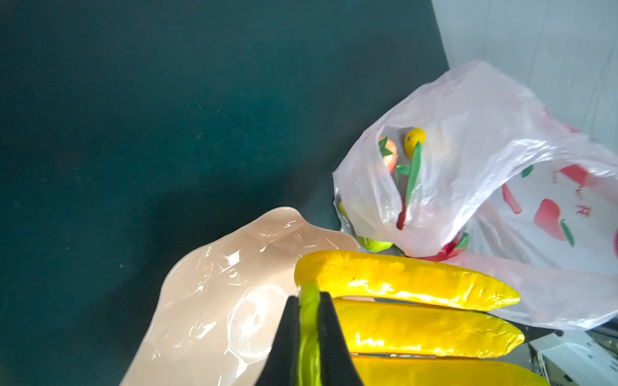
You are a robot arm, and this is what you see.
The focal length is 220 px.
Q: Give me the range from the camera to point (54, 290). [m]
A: ~0.171 meters
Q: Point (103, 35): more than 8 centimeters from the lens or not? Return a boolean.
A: true
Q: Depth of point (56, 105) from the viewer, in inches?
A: ~6.8 inches
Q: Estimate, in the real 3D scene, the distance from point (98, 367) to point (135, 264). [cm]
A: ~8.1 centimeters
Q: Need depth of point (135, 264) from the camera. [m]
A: ~0.198 meters
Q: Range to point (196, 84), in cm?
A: ~23.0 centimeters
